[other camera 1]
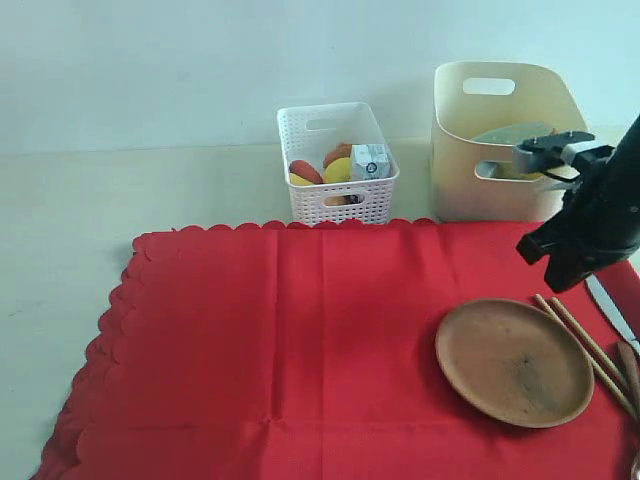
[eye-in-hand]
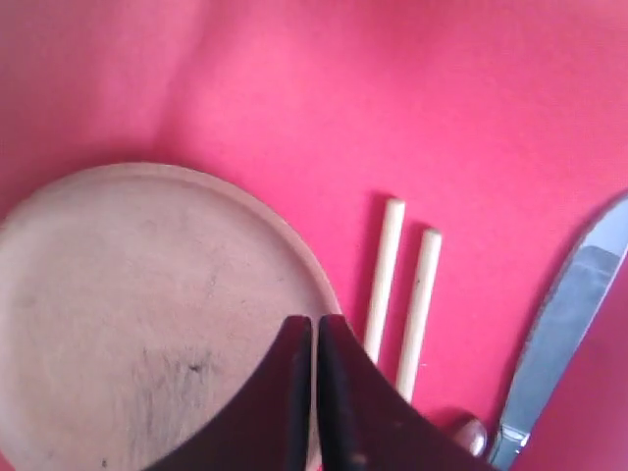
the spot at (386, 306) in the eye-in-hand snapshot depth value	18 cm
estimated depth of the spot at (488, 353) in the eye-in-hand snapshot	18 cm
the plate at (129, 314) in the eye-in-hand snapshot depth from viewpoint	19 cm
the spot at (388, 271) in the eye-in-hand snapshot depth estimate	18 cm
